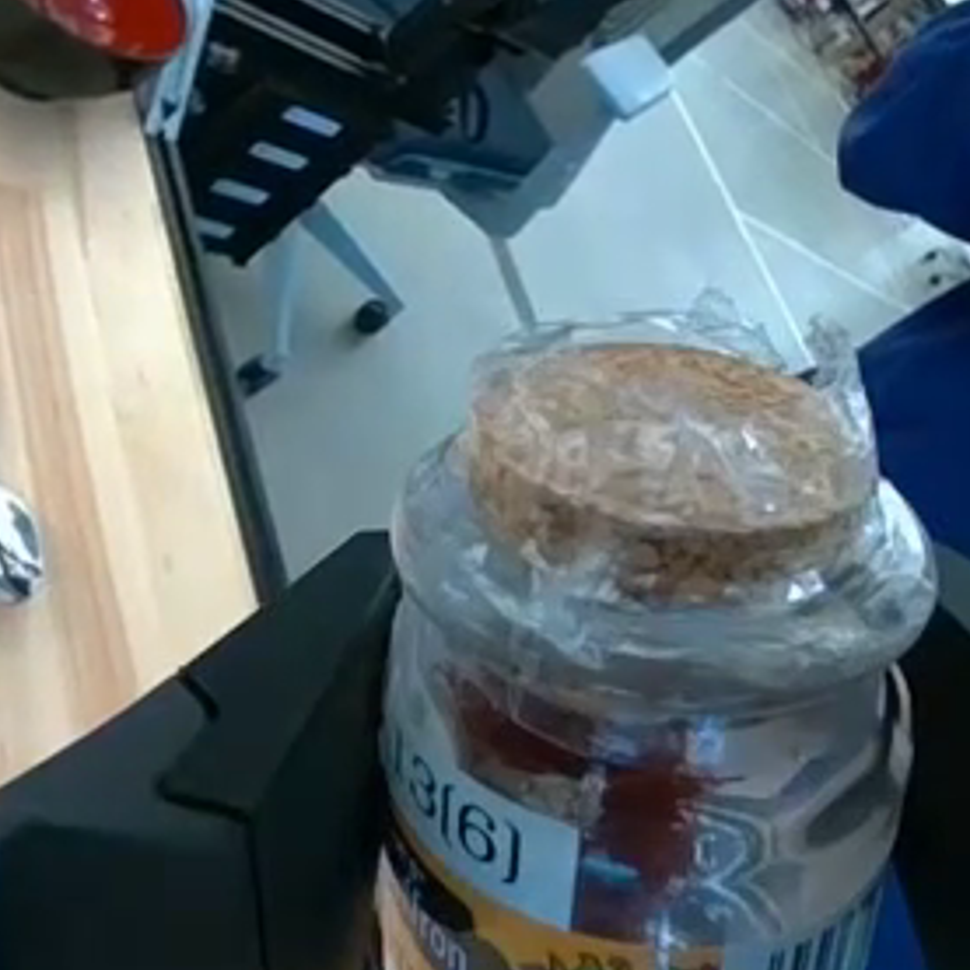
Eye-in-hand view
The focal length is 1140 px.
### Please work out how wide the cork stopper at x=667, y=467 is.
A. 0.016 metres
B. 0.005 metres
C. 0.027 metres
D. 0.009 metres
C

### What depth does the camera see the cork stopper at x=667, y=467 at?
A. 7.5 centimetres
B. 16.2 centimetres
A

